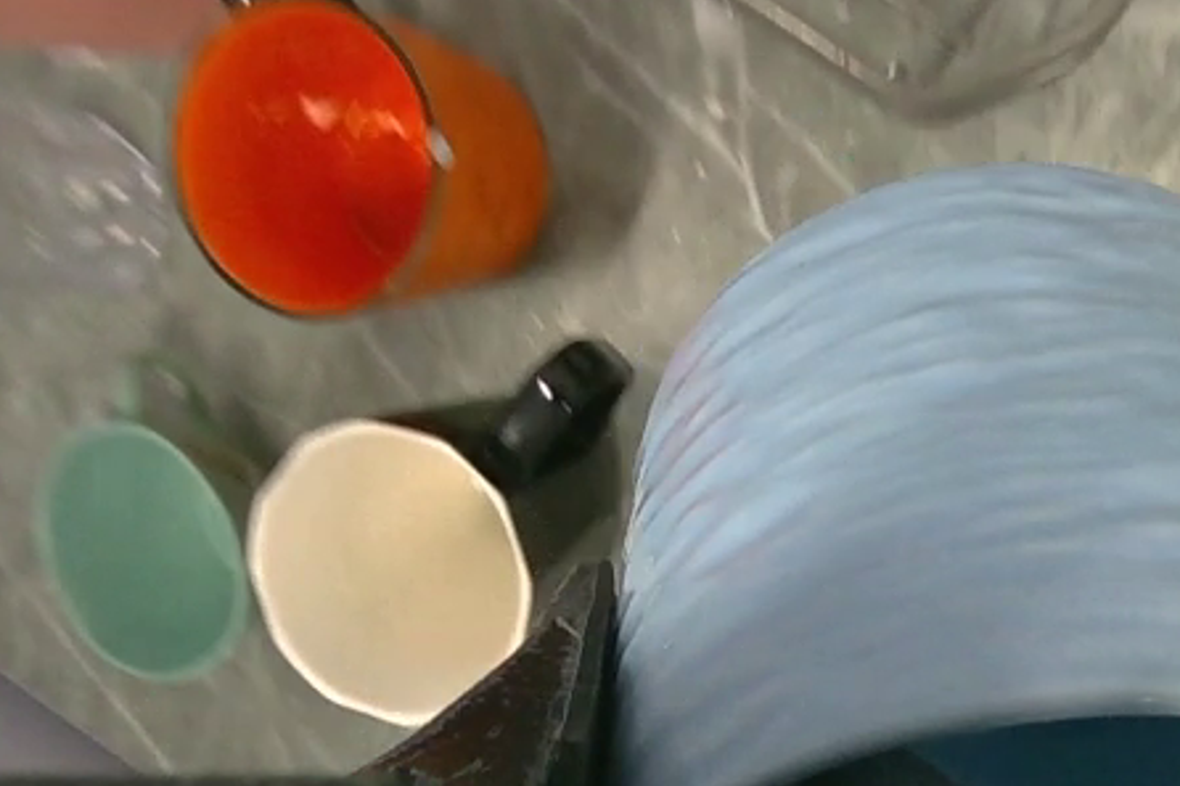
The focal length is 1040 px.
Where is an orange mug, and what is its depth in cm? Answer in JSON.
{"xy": [358, 165], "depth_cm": 36.0}
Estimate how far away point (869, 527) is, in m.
0.09
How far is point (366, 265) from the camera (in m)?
0.35
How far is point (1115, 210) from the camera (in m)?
0.12
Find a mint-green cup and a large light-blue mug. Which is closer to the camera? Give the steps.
Mint-green cup: pixel (146, 490), depth ≈ 39.8 cm
Large light-blue mug: pixel (1030, 490), depth ≈ 8.5 cm
Depths: 8.5 < 39.8
Closer: large light-blue mug
